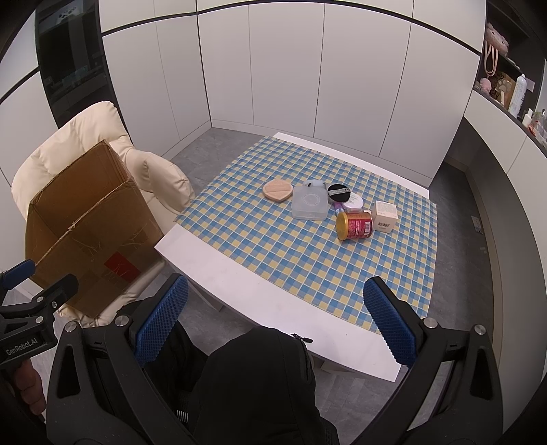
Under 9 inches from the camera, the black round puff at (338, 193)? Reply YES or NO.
NO

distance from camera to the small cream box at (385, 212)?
Depth: 15.7 inches.

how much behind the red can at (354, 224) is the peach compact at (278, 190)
4.1 inches more distance.

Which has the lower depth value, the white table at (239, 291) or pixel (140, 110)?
I'd say the white table at (239, 291).

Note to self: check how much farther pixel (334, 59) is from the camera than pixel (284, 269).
Approximately 21.0 inches.

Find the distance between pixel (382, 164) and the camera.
That's 50.4 inches.

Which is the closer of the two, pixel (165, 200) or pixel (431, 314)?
Pixel (165, 200), it seems.

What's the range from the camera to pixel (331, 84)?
Maybe 41.1 inches.

